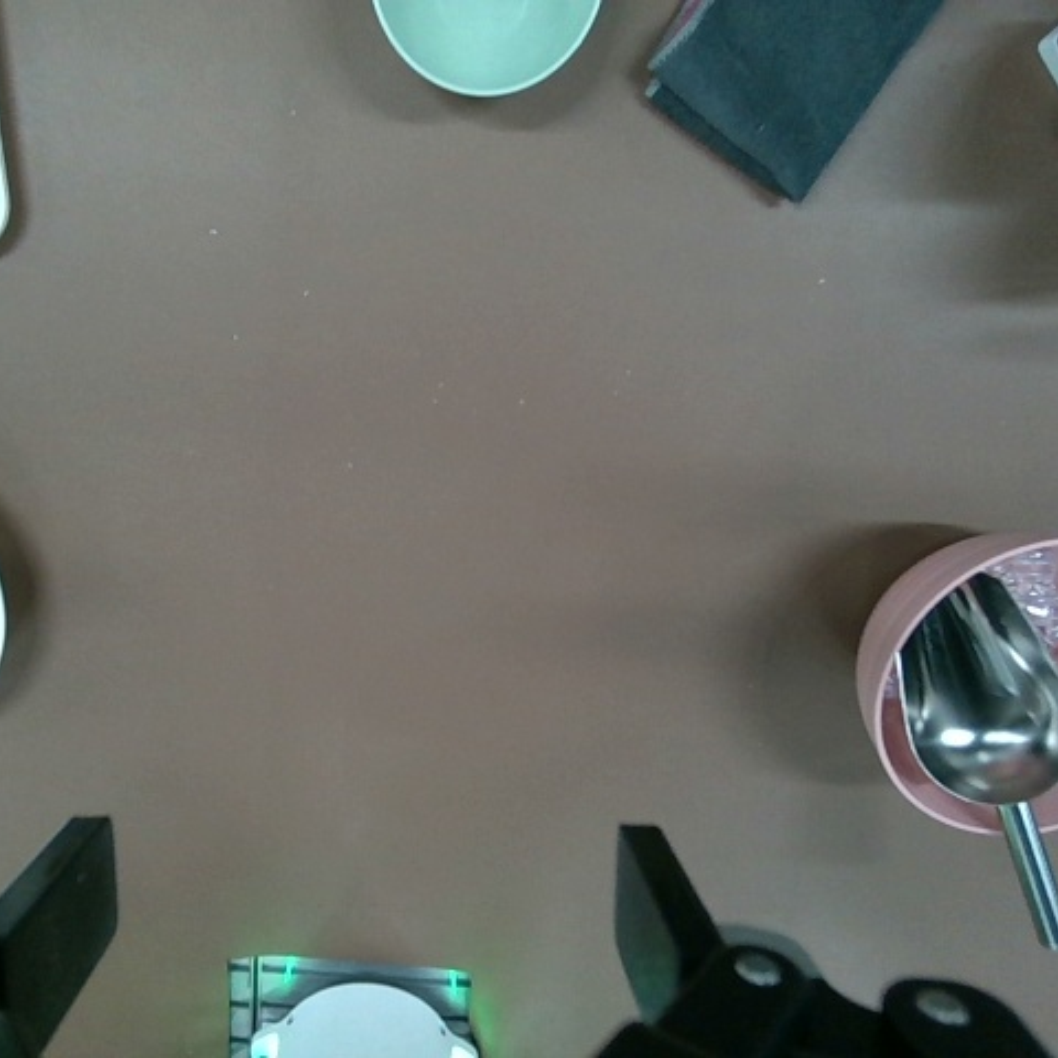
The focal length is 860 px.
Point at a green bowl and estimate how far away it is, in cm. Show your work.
Pixel: (474, 45)
Opposite edges: (397, 48), (576, 48)
Size in the image = 576 - 397 = 179 px
Actual size: about 9.5 cm
Distance from the camera = focal length * actual size / size in the image = 860 * 9.5 / 179 = 45.6 cm
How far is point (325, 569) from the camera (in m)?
0.579
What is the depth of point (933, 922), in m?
0.665
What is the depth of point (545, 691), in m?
0.607
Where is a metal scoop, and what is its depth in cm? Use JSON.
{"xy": [992, 717], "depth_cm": 53.0}
